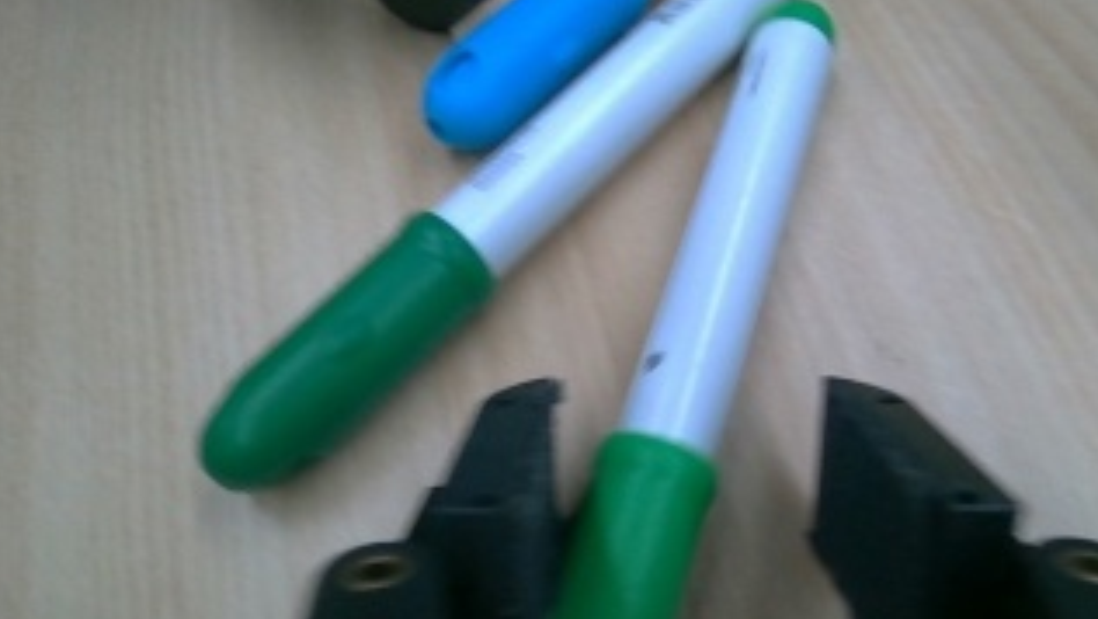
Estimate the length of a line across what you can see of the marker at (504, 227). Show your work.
True size: about 1.3 cm
Edge pixels: (466, 185), (527, 252)
Apparent size = sqrt((527 - 466)^2 + (252 - 185)^2) = 91 px
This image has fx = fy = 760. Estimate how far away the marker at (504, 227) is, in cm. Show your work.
Distance = focal length * true size / apparent size = 760 * 1.3 / 91 = 10.9 cm
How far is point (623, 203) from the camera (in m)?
0.131
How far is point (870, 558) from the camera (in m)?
0.078
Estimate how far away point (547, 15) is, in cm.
12.8
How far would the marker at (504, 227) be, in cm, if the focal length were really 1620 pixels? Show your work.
Distance = focal length * true size / apparent size = 1620 * 1.3 / 91 = 23.1 cm
